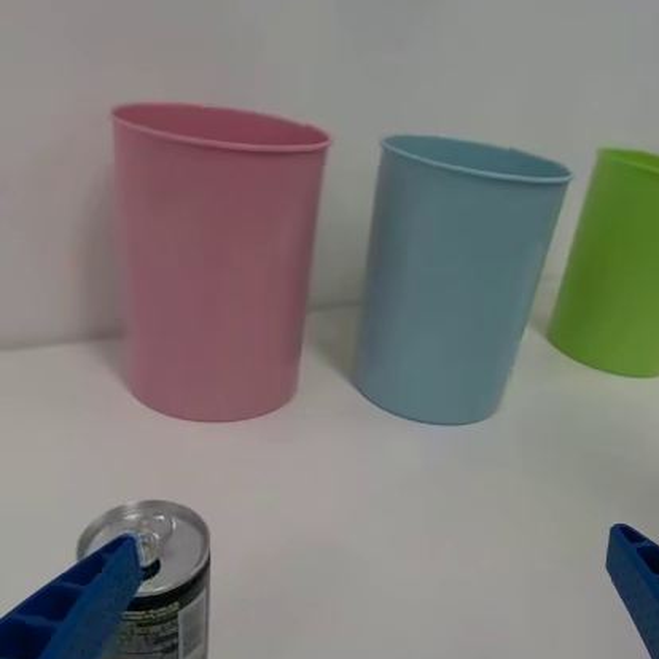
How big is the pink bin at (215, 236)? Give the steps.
True span ≈ 26.7 cm
Edge pixels: (189, 417), (223, 109)
Apparent span = √((223 − 189)² + (417 − 109)²) = 310 px
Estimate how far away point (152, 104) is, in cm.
49.7
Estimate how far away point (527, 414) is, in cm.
60.4
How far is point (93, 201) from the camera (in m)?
0.543
